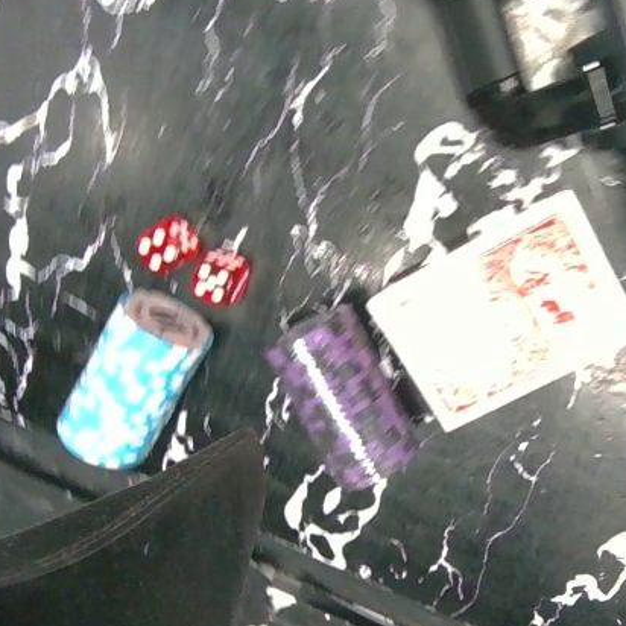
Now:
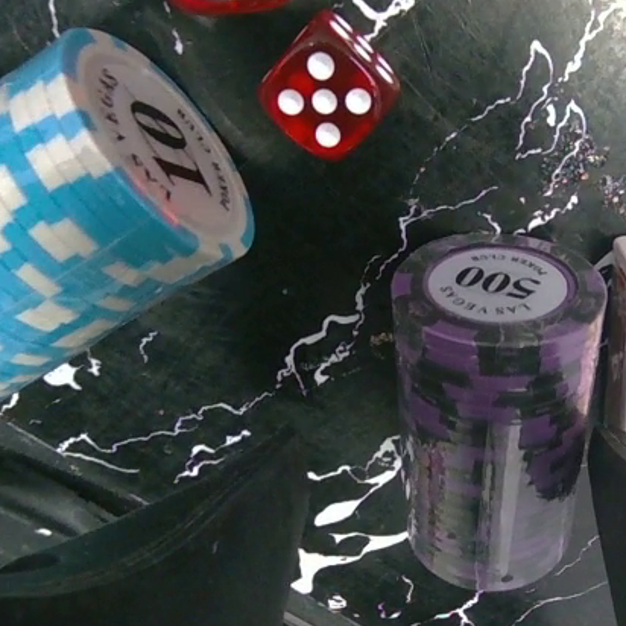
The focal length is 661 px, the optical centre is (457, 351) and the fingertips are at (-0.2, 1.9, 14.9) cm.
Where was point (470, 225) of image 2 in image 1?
[309, 312]
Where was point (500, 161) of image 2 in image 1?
[307, 281]
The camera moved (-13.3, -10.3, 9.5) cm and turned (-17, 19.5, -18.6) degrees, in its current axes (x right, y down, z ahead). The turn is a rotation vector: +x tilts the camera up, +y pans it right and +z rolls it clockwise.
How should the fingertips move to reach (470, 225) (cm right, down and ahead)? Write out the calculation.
Same point in image 1: (309, 312)
Lens distortion: small
Without the rotation = (309, 312) rotated by (17, -19.5, 18.6) degrees = (83, -16)
Parallax in x = 83 - 470 = -387 px
Pixels from centre = 83 - 457 = -374 px
Depth = (focal length * move right - pixels from centre * move ahead) / parallax = (661 * (-13.3) - (-374) * 9.5) / (-387) = (-8791.3 - (-3553)) / (-387) = -5238.3 / (-387) = 13.5 cm
Right of the camera = (x - centre x) * depth / focal length = (470 - 457) * 13.5 / 661 = 0.3 cm
Down from the camera = (y - centre y) * depth / focal length = (225 - 351) * 13.5 / 661 = -2.6 cm
From the fingertips = (right, down, depth) - fingertips = (0.3, -2.6, 13.5) - (-0.2, 1.9, 14.9) = (0.5, -4.5, -1.4) cm
Would closing now pinch that exact spot? no
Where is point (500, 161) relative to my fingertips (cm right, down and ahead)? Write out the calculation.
Same point in image 1: (307, 281)
Lens distortion: small
Without the rotation = (307, 281) rotated by (17, -19.5, 18.6) degrees = (89, -58)
Parallax in x = 89 - 500 = -411 px
Pixels from centre = 89 - 457 = -368 px
Depth = (focal length * move right - pixels from centre * move ahead) / parallax = (661 * (-13.3) - (-368) * 9.5) / (-411) = (-8791.3 - (-3496)) / (-411) = -5295.3 / (-411) = 12.9 cm
Right of the camera = (x - centre x) * depth / focal length = (500 - 457) * 12.9 / 661 = 0.8 cm
Down from the camera = (y - centre y) * depth / focal length = (161 - 351) * 12.9 / 661 = -3.7 cm
From the fingertips = (right, down, depth) - fingertips = (0.8, -3.7, 12.9) - (-0.2, 1.9, 14.9) = (1.0, -5.6, -2.0) cm
Would closing now pinch that exact spot? no
